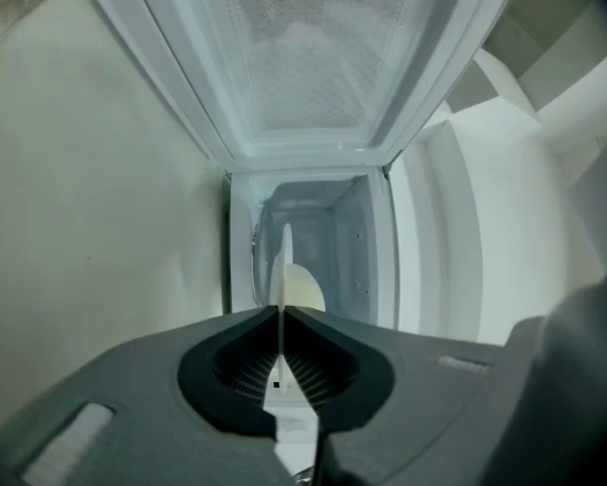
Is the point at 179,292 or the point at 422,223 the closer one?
the point at 179,292

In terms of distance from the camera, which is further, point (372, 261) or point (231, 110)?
point (372, 261)

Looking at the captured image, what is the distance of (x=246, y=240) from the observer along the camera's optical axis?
23.6 cm

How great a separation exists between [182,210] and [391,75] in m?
0.228

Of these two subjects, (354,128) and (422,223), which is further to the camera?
(422,223)

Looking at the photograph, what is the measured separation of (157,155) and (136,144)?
24 millimetres

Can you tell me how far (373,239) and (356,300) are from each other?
7.30 inches

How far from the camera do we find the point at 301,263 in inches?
19.45

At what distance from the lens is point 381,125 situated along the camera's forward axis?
0.501 ft

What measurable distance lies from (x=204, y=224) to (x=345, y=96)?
0.210 m

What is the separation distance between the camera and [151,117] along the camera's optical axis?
0.085m

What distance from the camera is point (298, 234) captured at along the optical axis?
1.626 ft

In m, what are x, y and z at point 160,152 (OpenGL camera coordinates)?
(-0.120, 0.074, -0.106)

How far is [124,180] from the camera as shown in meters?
0.075

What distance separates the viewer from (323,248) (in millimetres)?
498

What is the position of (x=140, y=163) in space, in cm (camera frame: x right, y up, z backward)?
(-11.8, 5.5, -8.6)

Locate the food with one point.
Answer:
[306,290]

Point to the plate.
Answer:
[284, 264]

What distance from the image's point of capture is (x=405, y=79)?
97mm
